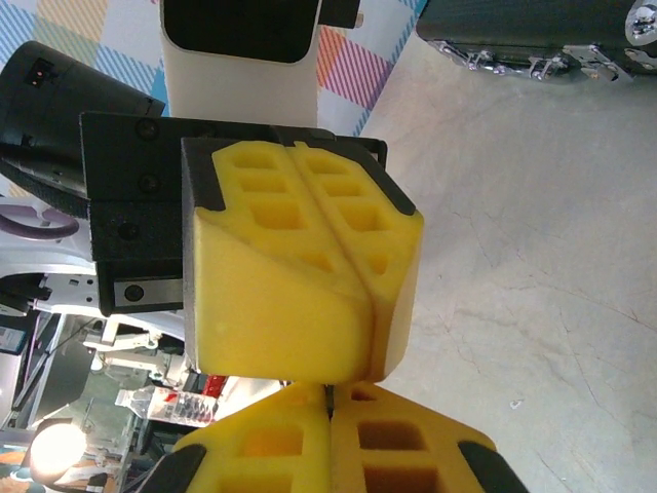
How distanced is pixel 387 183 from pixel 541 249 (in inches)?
9.15

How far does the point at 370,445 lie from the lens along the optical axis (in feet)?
0.24

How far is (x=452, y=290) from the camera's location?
0.36m

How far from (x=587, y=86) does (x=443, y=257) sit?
176 mm

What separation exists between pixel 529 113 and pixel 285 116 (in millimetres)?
287

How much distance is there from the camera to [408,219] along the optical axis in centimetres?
8.9

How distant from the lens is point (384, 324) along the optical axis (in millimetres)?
66

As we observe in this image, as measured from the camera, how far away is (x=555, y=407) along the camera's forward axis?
244 millimetres

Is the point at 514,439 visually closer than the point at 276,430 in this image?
No

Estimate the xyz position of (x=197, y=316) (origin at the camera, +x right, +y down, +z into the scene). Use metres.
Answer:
(-0.025, 0.013, 0.079)

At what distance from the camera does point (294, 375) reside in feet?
0.24

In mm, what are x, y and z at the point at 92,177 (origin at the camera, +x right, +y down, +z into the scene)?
(-65, -20, 113)

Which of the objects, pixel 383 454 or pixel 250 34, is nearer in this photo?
pixel 383 454

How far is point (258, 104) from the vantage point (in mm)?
129

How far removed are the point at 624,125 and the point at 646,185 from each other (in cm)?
4.8

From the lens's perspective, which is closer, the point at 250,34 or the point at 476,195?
the point at 250,34

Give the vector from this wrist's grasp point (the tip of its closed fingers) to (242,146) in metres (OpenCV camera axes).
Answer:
(-0.022, -0.061, 0.009)

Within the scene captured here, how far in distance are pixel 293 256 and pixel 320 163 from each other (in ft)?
0.14

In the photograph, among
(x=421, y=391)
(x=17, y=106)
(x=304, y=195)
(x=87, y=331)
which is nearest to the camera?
(x=304, y=195)

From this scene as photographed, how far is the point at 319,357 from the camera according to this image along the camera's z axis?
70 mm

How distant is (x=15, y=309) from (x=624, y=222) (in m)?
0.49

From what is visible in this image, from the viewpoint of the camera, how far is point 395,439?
72mm

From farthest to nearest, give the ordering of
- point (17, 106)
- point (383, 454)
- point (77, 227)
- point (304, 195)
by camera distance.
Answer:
point (77, 227) > point (17, 106) > point (304, 195) > point (383, 454)

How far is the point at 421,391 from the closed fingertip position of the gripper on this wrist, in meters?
0.29

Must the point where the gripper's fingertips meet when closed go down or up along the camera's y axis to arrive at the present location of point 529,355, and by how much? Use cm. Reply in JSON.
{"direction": "down", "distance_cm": 3.8}

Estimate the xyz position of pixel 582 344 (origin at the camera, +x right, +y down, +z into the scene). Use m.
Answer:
(0.156, 0.058, 0.241)

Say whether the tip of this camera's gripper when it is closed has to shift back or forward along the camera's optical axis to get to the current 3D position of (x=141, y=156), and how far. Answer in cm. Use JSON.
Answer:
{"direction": "forward", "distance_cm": 2.3}
